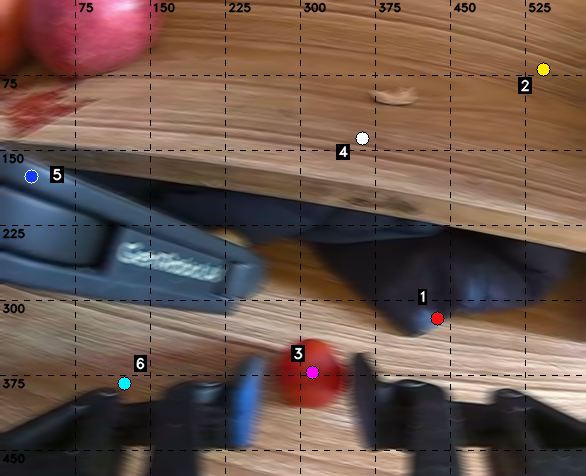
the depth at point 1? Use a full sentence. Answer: The estimated depth of point 1 from the camera is 184mm.
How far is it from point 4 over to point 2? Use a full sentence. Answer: Point 2 lies at a distance from point 4 of about 117mm.
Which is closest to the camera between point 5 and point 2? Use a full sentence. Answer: Of point 5 and point 2, the lower depth value goes to point 5.
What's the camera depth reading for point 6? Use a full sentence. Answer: Point 6 has a depth from the camera of 165mm.
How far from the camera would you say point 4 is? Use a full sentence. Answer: The camera is separated from point 4 by 165mm.
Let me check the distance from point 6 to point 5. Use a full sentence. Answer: The segment joining point 6 and point 5 has a length of 124mm.
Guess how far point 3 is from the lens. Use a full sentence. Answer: In camera coordinates, point 3 has a depth of 155mm.
